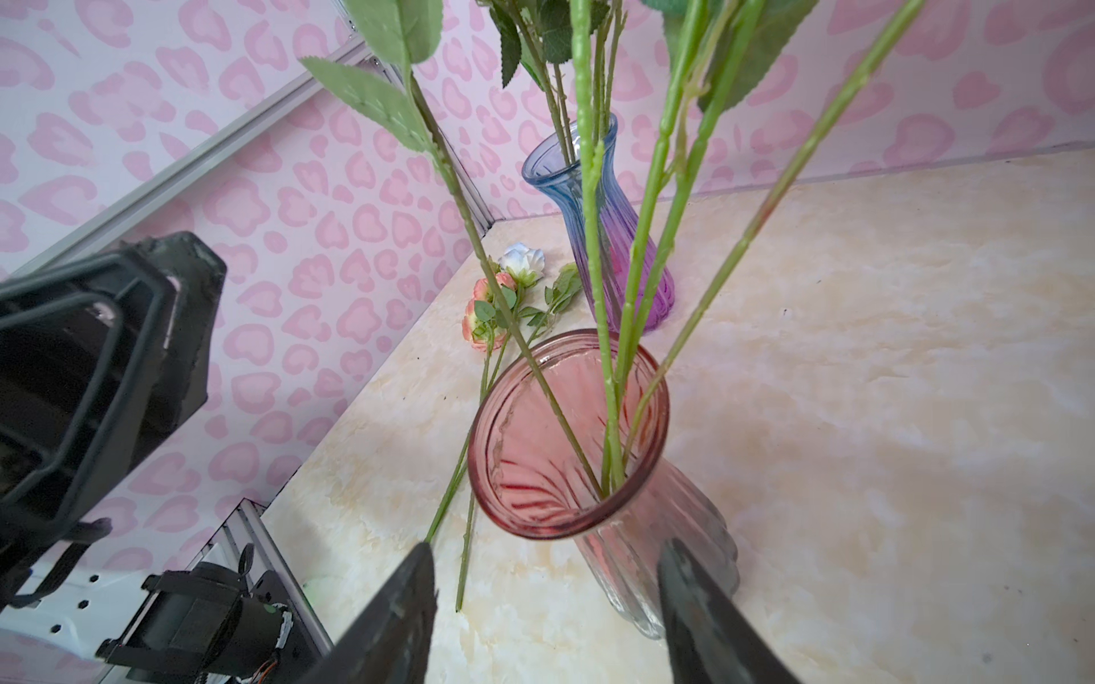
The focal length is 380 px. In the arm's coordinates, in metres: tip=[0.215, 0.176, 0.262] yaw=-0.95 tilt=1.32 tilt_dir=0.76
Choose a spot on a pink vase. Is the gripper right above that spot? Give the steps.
Pink vase: at (507, 476)
Going straight down, the gripper lands: below the picture
Gap right in the picture ≈ -0.047 m
Gap up in the picture ≈ 0.060 m
Picture right, in the arm's axes = (cos(yaw), sin(yaw)) = (cos(-0.95), sin(-0.95)) = (0.582, -0.813)
Picture up, in the arm's axes = (-sin(yaw), cos(yaw)) = (0.813, 0.582)
Move = gap right × picture right + gap up × picture up = -0.047 × (0.582, -0.813) + 0.060 × (0.813, 0.582) = (0.021, 0.073) m
New position = tip + move = (0.215, 0.176) + (0.021, 0.073) = (0.236, 0.249) m
Length of the move = √(0.021² + 0.073²) = 0.076 m
Lined up (within 0.02 m)? 0.076 ≥ 0.02, so no
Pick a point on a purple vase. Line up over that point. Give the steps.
Purple vase: at (556, 179)
Going straight down, the gripper lands: below the picture
Gap right in the picture ≈ -0.001 m
Gap up in the picture ≈ 0.313 m
Picture right, in the arm's axes = (cos(yaw), sin(yaw)) = (cos(-0.95), sin(-0.95)) = (0.582, -0.813)
Picture up, in the arm's axes = (-sin(yaw), cos(yaw)) = (0.813, 0.582)
Move = gap right × picture right + gap up × picture up = -0.001 × (0.582, -0.813) + 0.313 × (0.813, 0.582) = (0.254, 0.183) m
New position = tip + move = (0.215, 0.176) + (0.254, 0.183) = (0.469, 0.359) m
Length of the move = √(0.254² + 0.183²) = 0.313 m
Lined up to begin with (within 0.02 m)? 0.313 ≥ 0.02, so no
